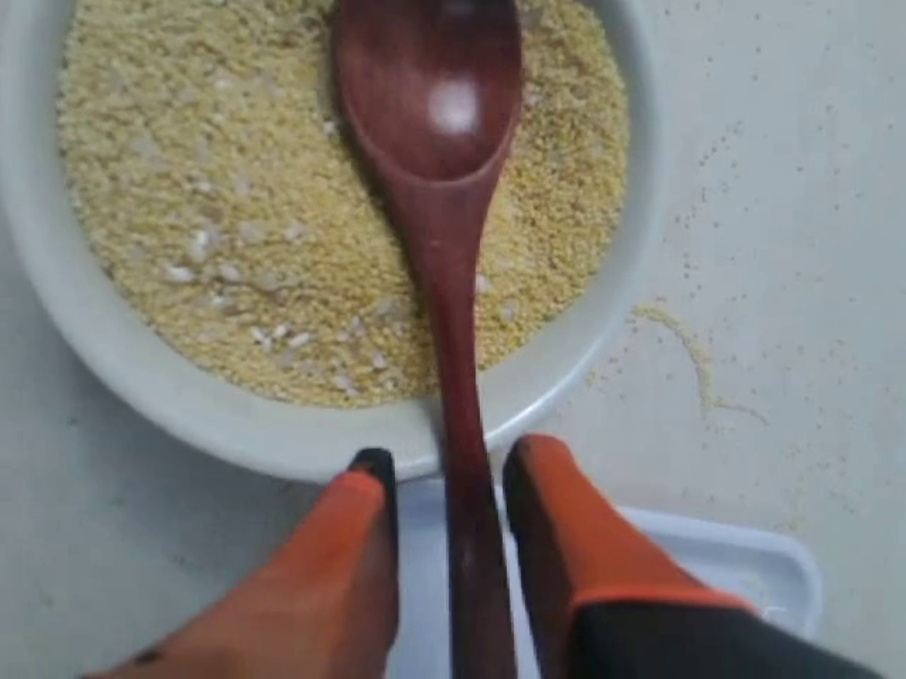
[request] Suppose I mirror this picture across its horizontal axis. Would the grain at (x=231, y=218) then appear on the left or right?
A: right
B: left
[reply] B
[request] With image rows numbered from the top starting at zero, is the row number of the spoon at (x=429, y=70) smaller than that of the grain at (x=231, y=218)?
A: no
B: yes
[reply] B
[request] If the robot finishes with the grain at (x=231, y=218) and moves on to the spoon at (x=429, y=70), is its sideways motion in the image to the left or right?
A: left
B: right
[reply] B
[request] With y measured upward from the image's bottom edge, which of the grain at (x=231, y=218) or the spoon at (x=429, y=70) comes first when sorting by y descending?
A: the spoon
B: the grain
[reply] A
